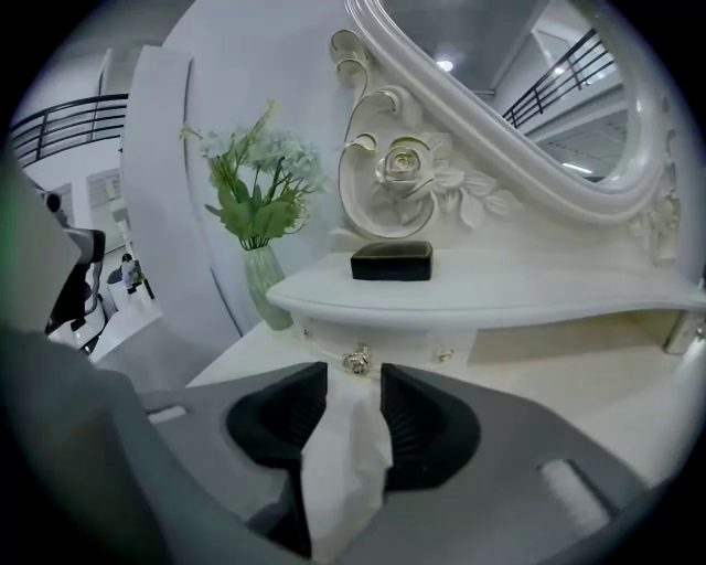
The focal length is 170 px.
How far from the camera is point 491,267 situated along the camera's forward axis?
12.8 centimetres

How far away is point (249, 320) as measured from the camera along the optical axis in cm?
61.9

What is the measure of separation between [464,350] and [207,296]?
0.843 metres

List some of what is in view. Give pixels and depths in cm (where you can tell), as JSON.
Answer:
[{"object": "raised shelf", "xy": [496, 292], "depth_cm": 9.3}, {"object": "metal knob", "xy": [354, 359], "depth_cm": 12.7}, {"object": "black box", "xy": [392, 262], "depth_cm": 12.7}, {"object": "desk", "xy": [574, 386]}, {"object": "drawer", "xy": [385, 336], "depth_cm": 12.1}]

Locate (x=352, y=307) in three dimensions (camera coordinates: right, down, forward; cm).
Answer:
(-0.1, 1.7, 10.8)

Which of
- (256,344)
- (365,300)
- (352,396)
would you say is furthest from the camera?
(256,344)

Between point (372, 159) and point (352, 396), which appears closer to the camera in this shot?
point (352, 396)

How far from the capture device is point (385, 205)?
19.7 centimetres

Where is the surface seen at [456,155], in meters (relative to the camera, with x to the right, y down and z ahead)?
(0.114, -0.142, 0.144)

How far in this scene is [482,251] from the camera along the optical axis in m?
0.170

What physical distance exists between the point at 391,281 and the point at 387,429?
120 mm

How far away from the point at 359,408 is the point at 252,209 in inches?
9.39

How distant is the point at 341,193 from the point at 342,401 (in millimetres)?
237

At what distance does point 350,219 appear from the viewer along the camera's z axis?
0.707 ft

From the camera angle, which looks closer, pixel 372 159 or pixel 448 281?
pixel 448 281

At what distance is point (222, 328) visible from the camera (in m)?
0.629

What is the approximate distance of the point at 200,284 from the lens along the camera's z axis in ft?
1.769

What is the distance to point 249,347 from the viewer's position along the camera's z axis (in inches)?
8.66
